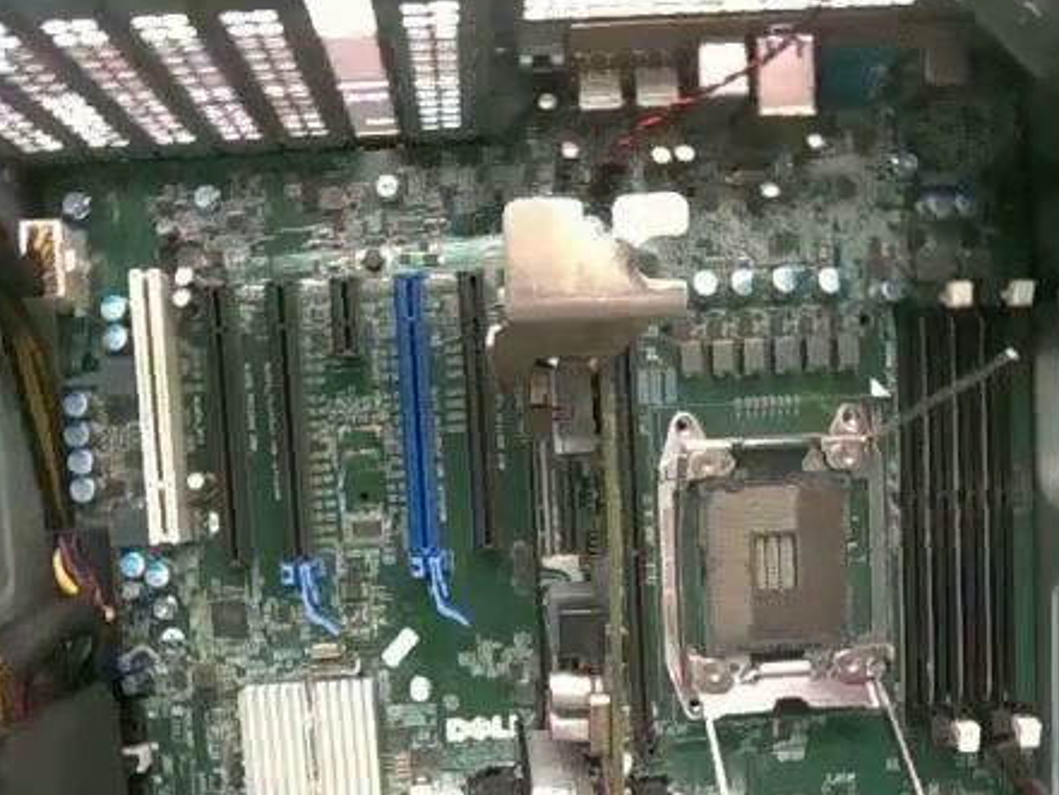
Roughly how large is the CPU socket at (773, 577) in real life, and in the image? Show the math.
Real size ≈ 8.8 cm
Edge pixels: (768, 438), (778, 707)
Size in pixels = sqrt((778 - 768)^2 + (707 - 438)^2) = 269 px
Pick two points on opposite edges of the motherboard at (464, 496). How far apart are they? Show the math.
Real size ≈ 31.5 cm
Edge pixels: (80, 508), (1028, 480)
Size in pixels = sqrt((1028 - 80)^2 + (508 - 480)^2) = 948 px
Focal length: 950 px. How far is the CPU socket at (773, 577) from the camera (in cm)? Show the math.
Depth = focal length * real size / size in pixels = 950 * 8.8 / 269 = 31.1 cm
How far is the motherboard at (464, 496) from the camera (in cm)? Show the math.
Depth = focal length * real size / size in pixels = 950 * 31.5 / 948 = 31.6 cm
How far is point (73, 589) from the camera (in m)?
0.274
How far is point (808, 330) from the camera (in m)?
0.311
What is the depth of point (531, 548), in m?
0.312
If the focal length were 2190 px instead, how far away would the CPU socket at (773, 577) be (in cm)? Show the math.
Depth = focal length * real size / size in pixels = 2190 * 8.8 / 269 = 71.6 cm
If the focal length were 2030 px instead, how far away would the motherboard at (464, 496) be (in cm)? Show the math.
Depth = focal length * real size / size in pixels = 2030 * 31.5 / 948 = 67.5 cm
